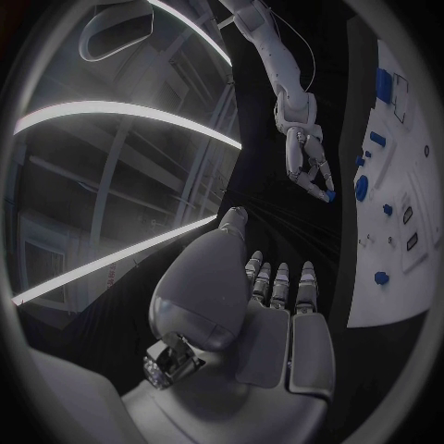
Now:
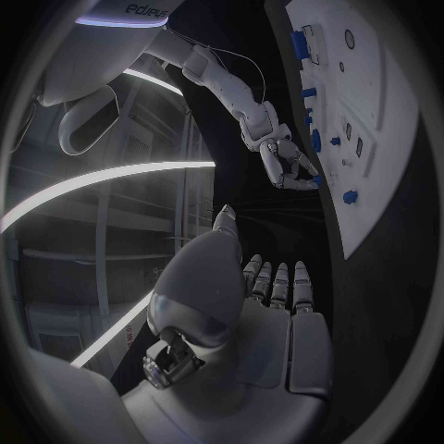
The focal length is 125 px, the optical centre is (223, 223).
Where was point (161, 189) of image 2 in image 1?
[181, 146]
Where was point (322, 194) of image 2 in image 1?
[345, 244]
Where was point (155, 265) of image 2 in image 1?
[155, 217]
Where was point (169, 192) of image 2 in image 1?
[188, 153]
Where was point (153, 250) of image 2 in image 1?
[156, 201]
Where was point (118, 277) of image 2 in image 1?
[116, 214]
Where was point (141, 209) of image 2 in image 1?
[156, 157]
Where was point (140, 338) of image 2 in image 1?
[120, 284]
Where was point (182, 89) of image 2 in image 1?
[231, 57]
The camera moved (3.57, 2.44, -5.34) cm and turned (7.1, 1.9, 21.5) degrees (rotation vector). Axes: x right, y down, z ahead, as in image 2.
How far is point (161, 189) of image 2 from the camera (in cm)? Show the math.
In image 1: (181, 146)
Lens distortion: too large to triangulate
Depth by eye ≈ 249.8 cm
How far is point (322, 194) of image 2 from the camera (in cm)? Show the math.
In image 1: (345, 244)
Lens distortion: too large to triangulate
Depth by eye ≈ 34.2 cm
